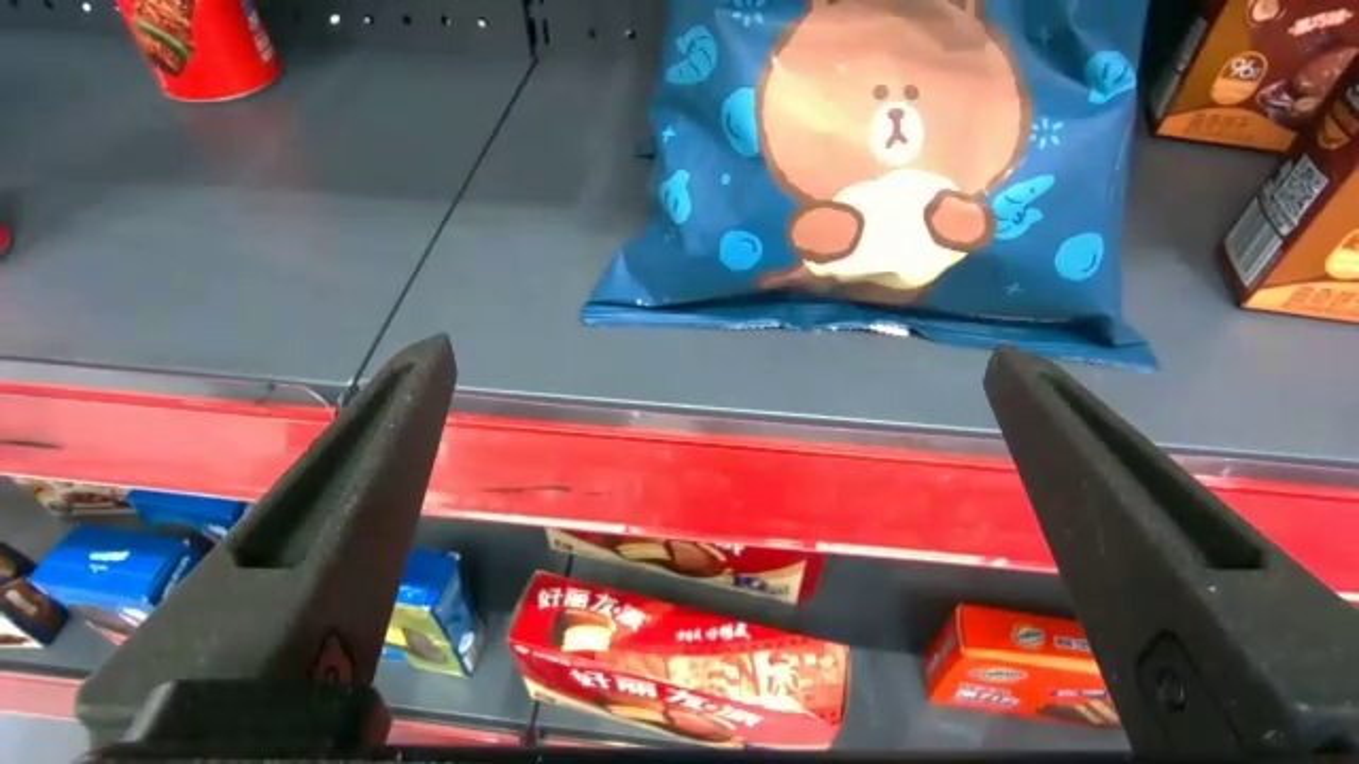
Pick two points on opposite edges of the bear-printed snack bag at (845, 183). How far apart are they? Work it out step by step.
Actual size ≈ 14.6 cm
Edge pixels: (655, 183), (1124, 183)
Apparent size = 1124 - 655 = 469 px
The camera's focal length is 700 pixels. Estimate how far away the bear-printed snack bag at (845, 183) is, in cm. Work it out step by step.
Distance from the camera = focal length × actual size / apparent size = 700 × 14.6 / 469 = 21.8 cm
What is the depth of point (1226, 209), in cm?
31.3
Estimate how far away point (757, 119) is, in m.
0.20
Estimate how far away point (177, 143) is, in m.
0.34
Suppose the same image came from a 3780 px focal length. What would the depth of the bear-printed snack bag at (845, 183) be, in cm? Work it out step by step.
Distance from the camera = focal length × actual size / apparent size = 3780 × 14.6 / 469 = 117.7 cm
